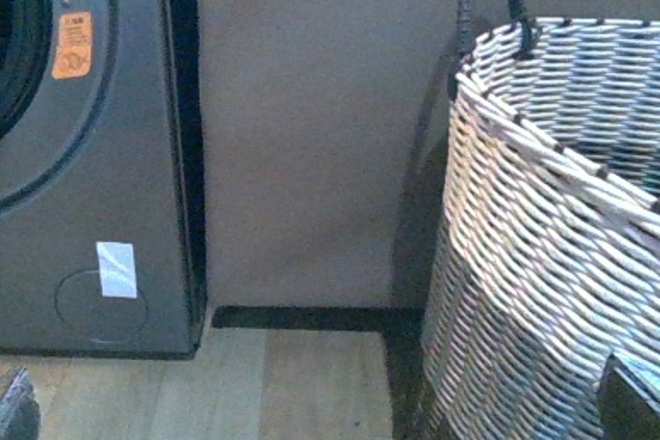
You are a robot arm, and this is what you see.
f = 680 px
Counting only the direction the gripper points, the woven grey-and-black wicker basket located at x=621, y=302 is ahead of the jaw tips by 239 mm.
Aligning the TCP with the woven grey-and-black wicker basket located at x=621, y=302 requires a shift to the right.
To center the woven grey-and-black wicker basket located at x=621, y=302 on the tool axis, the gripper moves 207 mm to the right and 164 mm down.
